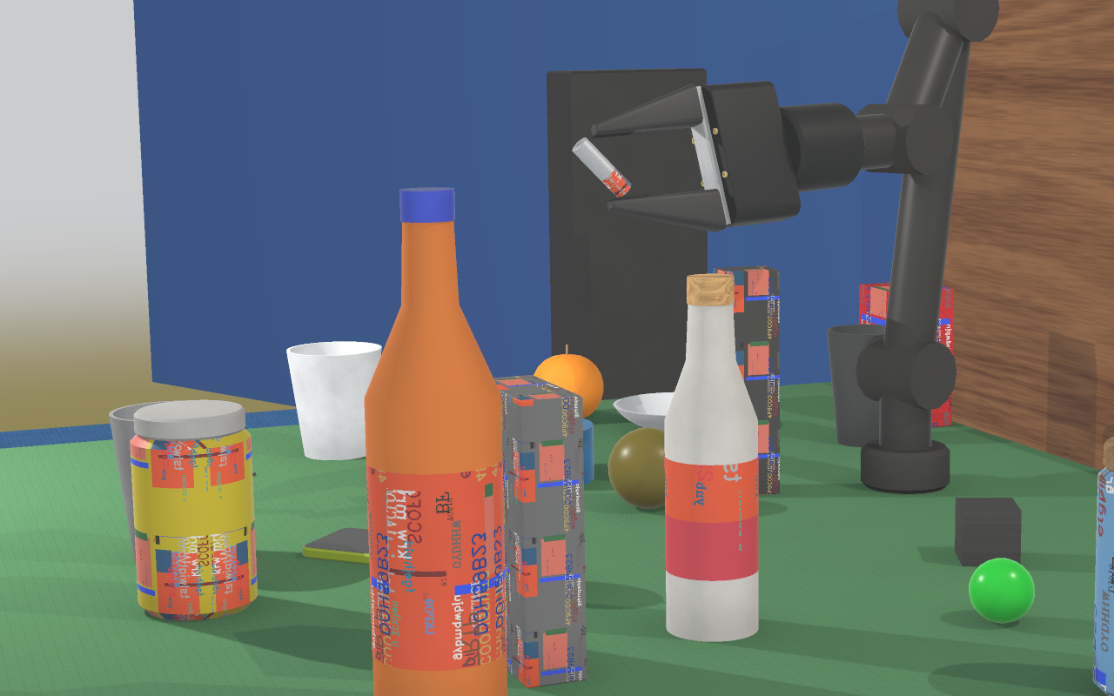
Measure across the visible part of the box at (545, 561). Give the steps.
Real size ≈ 18.4 cm
Edge pixels: (537, 378), (551, 684)
Size in the image = √((551 - 537)² + (684 - 378)²) = 306 px
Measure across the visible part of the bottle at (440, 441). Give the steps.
Real size ≈ 7.4 cm
Edge pixels: (366, 444), (502, 440)
Size in the image = √((502 - 366)² + (444 - 440)²) = 136 px
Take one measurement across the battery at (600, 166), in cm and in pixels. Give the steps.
Real size ≈ 5.2 cm
Edge pixels: (577, 142), (626, 193)
Size in the image = √((626 - 577)² + (193 - 142)²) = 71 px
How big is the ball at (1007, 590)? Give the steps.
Real size ≈ 4.1 cm
Edge pixels: (969, 590), (1034, 590)
Size in the image = 1034 - 969 = 65 px
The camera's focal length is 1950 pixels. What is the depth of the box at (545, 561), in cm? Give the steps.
Distance from the camera = focal length × real size / size in the image = 1950 × 18.4 / 306 = 117.3 cm
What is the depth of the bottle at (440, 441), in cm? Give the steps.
Distance from the camera = focal length × real size / size in the image = 1950 × 7.4 / 136 = 106.1 cm
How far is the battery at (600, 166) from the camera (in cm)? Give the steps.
Distance from the camera = focal length × real size / size in the image = 1950 × 5.2 / 71 = 142.8 cm
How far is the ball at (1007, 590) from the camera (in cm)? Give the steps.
Distance from the camera = focal length × real size / size in the image = 1950 × 4.1 / 65 = 123.0 cm
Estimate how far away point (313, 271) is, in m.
5.913
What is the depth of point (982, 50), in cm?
210.5
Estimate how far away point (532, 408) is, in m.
1.135
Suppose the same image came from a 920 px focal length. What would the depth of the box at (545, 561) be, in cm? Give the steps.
Distance from the camera = focal length × real size / size in the image = 920 × 18.4 / 306 = 55.3 cm
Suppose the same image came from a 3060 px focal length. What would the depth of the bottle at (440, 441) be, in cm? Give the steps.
Distance from the camera = focal length × real size / size in the image = 3060 × 7.4 / 136 = 166.5 cm
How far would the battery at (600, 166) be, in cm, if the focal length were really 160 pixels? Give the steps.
Distance from the camera = focal length × real size / size in the image = 160 × 5.2 / 71 = 11.7 cm
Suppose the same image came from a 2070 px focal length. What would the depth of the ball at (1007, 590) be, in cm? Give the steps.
Distance from the camera = focal length × real size / size in the image = 2070 × 4.1 / 65 = 130.6 cm
